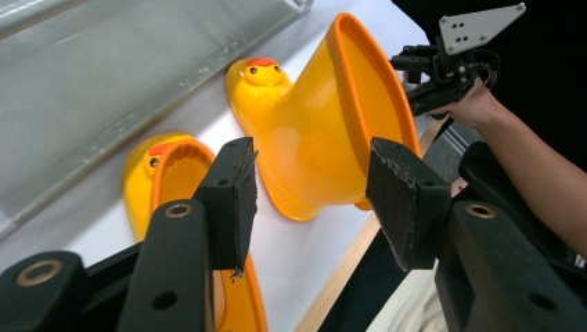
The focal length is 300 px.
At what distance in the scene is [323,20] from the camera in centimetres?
47.3

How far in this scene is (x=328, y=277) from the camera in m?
0.352

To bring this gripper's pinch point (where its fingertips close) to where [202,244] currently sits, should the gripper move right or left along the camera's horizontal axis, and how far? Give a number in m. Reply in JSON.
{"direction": "left", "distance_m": 0.024}

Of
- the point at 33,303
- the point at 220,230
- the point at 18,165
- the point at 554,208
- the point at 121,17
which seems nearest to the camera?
the point at 33,303

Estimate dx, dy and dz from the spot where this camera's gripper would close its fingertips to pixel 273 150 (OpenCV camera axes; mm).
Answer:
(-26, -12, 204)

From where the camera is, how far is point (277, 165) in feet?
1.026

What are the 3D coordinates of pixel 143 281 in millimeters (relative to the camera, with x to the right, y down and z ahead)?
(-27, 21, 53)

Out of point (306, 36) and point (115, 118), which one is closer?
point (115, 118)

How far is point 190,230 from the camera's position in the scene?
0.219 ft

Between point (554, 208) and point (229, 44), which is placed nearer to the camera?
point (229, 44)

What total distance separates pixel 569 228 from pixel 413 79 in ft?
1.077

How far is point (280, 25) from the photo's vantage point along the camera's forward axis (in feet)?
1.406

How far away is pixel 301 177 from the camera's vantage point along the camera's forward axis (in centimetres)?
27.6

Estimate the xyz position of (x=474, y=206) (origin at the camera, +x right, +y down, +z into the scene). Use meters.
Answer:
(0.045, 0.010, 0.074)

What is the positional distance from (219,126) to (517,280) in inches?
13.36

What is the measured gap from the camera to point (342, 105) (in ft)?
0.676

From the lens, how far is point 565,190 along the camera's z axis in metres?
0.433

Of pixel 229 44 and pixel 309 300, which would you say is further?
pixel 229 44

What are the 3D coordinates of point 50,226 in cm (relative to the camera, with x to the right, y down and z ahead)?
(-22.4, 5.5, 27.4)

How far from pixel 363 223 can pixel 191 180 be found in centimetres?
26.9

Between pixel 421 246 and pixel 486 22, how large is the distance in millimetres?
362

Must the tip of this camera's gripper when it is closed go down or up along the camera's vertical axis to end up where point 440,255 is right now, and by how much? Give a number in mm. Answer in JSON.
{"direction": "down", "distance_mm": 28}

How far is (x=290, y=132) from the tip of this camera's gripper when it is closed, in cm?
16.4

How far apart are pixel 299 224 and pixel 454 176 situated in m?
1.328

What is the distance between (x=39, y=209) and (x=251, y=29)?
320mm

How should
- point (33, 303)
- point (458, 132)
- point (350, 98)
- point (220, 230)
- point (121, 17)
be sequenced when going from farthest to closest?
1. point (458, 132)
2. point (121, 17)
3. point (350, 98)
4. point (220, 230)
5. point (33, 303)

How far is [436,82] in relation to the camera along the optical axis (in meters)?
0.388
